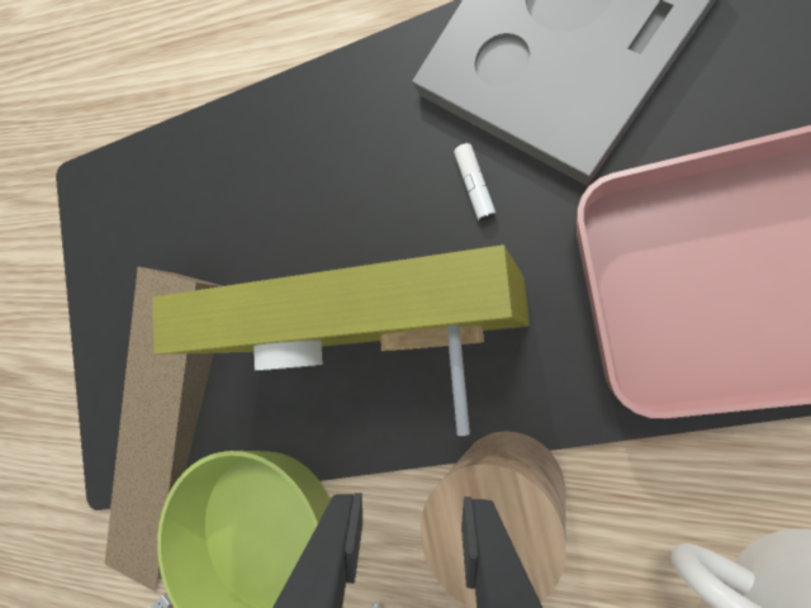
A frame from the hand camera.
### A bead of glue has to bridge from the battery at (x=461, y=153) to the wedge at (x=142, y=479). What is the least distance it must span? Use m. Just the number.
0.173

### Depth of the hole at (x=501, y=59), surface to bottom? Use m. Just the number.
0.004

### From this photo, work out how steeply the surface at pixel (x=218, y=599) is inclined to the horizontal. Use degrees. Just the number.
77

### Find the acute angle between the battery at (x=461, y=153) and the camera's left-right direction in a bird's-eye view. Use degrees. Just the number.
72

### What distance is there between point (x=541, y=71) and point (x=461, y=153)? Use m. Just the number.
0.059

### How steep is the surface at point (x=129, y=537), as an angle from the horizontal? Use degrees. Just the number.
9

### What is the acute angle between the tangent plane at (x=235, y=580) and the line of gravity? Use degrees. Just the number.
90

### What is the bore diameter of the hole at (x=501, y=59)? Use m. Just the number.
0.030

